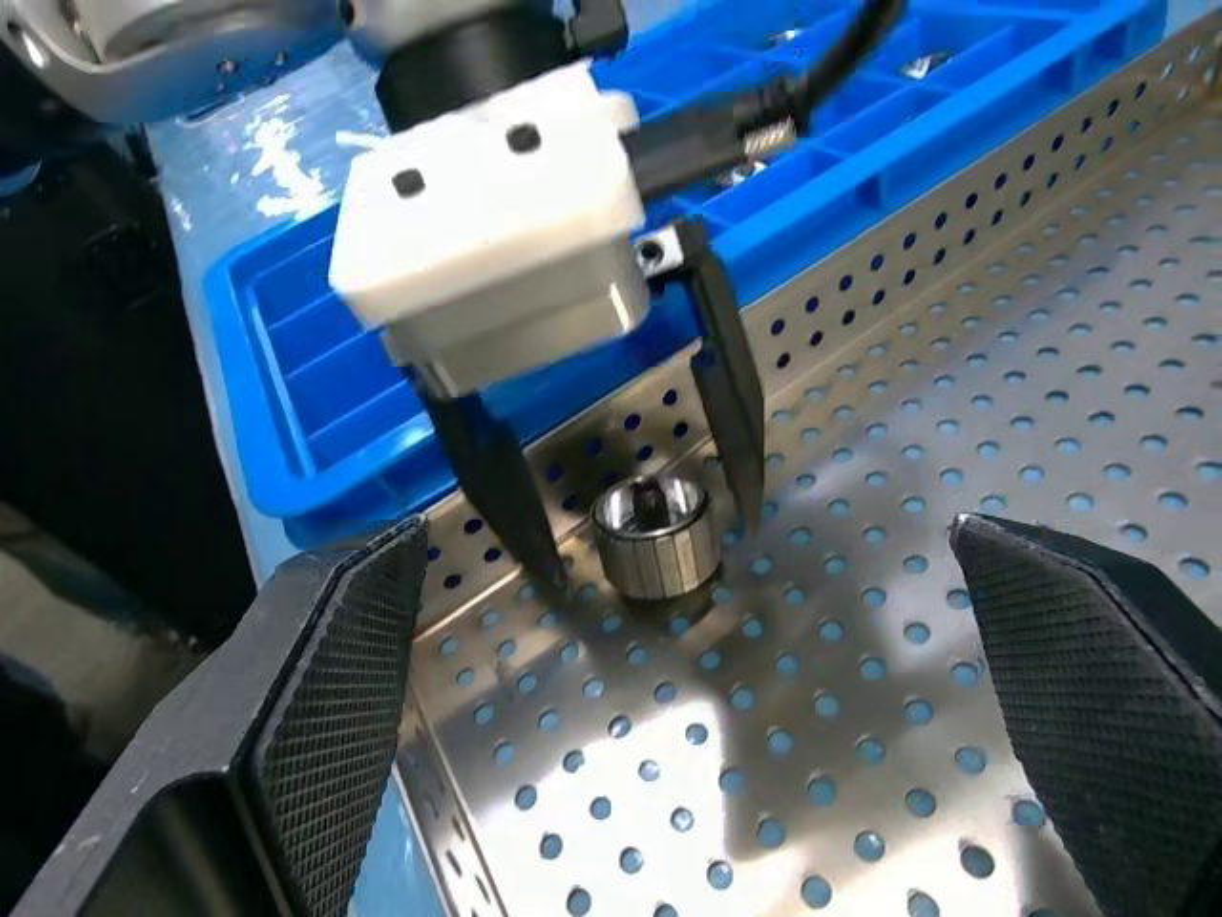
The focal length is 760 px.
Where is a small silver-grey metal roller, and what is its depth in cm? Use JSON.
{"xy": [659, 549], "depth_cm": 20.3}
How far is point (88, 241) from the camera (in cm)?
78.2
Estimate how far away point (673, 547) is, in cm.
20.3
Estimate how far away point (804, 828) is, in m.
0.167
